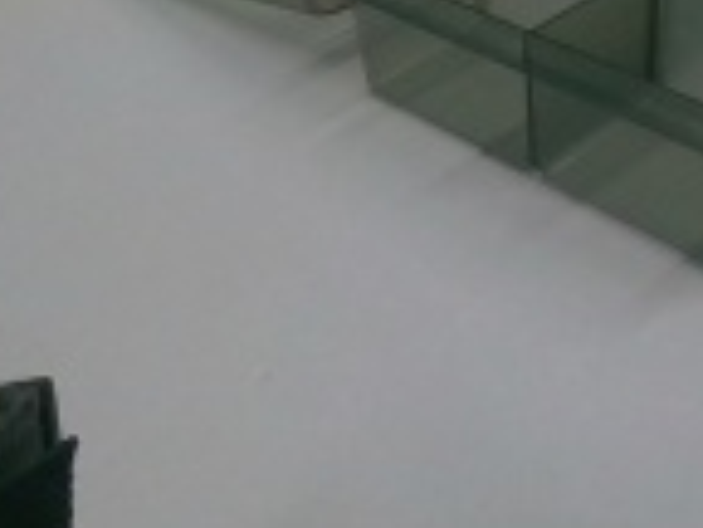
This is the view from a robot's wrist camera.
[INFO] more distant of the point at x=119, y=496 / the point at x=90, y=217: the point at x=90, y=217
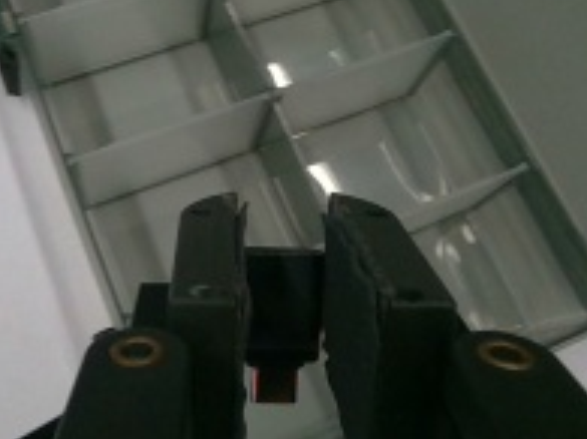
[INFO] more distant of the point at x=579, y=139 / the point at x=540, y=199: the point at x=579, y=139
